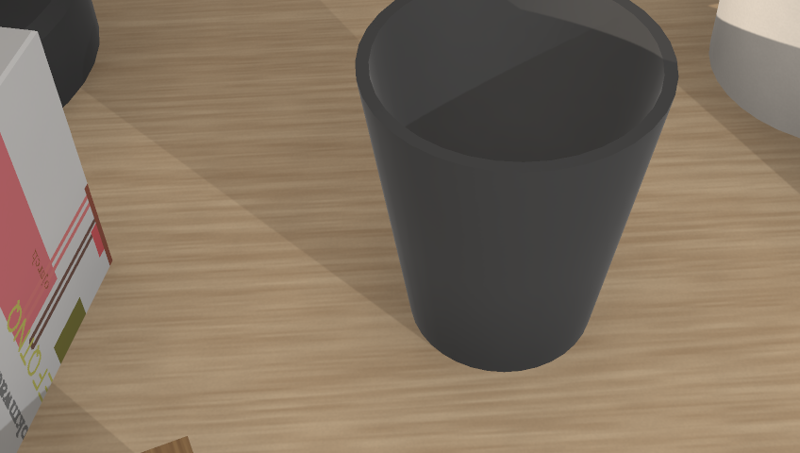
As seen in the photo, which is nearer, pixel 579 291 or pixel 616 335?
pixel 579 291

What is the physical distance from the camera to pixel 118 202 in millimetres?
334

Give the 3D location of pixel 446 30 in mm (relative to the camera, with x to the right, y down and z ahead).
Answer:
(11, -48, 272)

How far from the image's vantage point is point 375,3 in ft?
1.31

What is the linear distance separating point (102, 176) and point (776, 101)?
0.21 meters

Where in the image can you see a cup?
(520, 99)

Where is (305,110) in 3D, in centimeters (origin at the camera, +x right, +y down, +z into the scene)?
(-3.1, -3.8, 36.1)

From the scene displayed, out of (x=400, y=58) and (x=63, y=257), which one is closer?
(x=400, y=58)

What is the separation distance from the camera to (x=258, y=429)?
0.28 metres

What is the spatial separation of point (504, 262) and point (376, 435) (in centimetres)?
6.0

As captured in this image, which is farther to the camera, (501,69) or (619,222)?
(501,69)

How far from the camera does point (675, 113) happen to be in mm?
355

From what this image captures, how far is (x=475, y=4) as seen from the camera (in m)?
0.27

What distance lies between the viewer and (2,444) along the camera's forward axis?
0.876 feet

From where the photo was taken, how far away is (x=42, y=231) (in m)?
0.27

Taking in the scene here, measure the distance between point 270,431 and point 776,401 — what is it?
0.13 m

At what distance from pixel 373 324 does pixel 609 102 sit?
87 millimetres

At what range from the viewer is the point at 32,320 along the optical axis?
0.899ft
